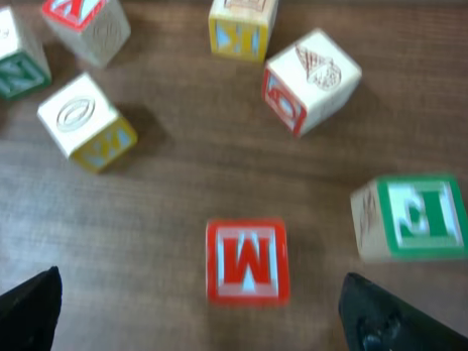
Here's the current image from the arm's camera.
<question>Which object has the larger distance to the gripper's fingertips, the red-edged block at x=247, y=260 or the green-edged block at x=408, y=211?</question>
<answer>the green-edged block</answer>
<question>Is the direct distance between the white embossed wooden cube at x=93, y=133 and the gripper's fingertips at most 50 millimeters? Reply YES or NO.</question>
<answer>NO</answer>
